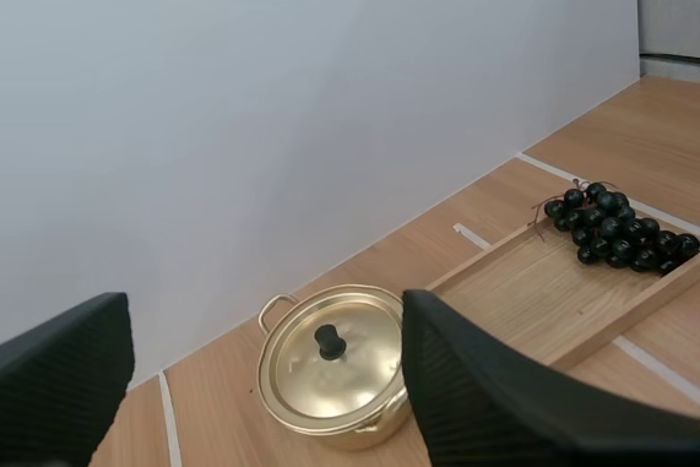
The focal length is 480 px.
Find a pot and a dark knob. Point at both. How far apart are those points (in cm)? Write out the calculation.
Pot: at (330, 378), depth: about 44.8 cm
Dark knob: at (330, 343), depth: about 45.4 cm
Gap in the image plane: about 3.1 cm
Depth gap = 45.4 - 44.8 = 0.6 cm
Straight-line distance = sqrt(gap in the image plane^2 + depth gap^2) = sqrt(3.1^2 + 0.6^2) = 3.2 cm
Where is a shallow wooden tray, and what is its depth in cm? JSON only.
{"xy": [557, 309], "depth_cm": 48.9}
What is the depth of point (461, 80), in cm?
64.8
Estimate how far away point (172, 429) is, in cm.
56.5
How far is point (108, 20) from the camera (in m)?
0.461
